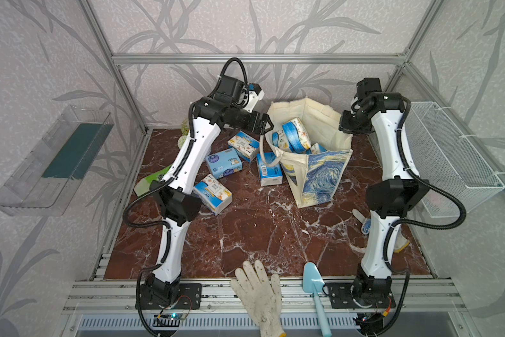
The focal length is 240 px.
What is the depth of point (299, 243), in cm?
86.2
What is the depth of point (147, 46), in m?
0.938
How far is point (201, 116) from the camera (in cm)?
57.4
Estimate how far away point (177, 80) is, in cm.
105.8
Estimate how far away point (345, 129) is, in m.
0.787
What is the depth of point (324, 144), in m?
1.010
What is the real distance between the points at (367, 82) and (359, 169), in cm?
50.1
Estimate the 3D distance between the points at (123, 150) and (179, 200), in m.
0.730
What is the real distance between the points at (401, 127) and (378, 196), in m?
0.177
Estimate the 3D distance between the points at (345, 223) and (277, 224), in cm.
26.2
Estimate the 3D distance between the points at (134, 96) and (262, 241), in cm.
86.2
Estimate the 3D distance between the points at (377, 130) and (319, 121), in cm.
35.7
